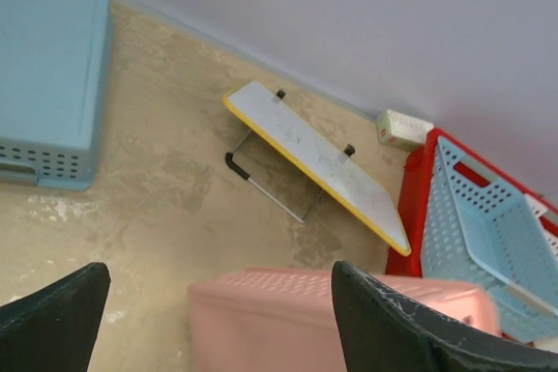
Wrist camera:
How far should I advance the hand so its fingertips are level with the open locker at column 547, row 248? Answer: I don't see the open locker anywhere in the frame.
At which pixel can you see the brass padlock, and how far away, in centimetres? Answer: I'd need a view that shows the brass padlock, and this one doesn't.
